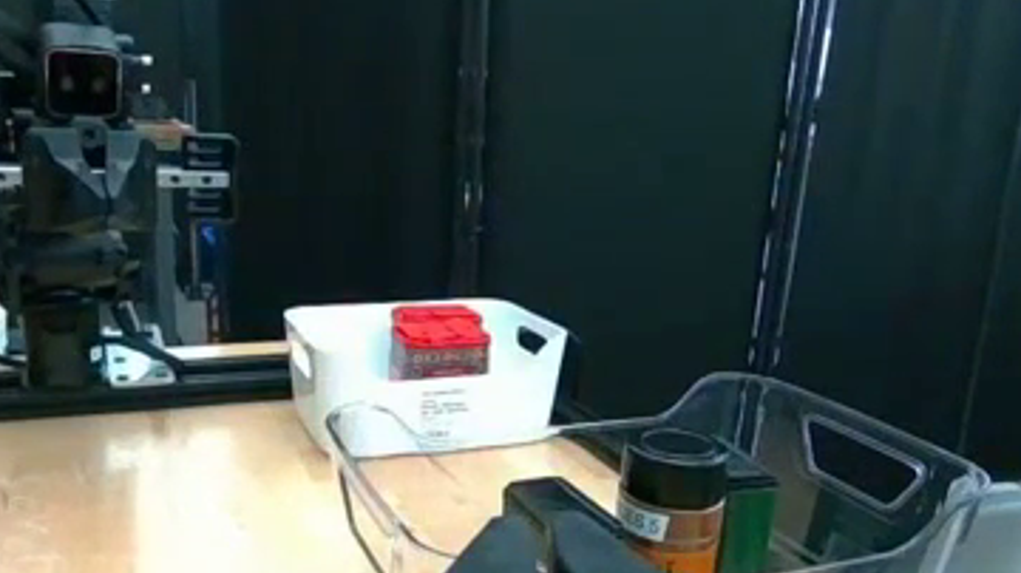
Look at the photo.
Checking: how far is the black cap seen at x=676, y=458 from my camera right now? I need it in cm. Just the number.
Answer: 38
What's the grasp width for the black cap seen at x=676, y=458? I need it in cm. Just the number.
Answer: 4
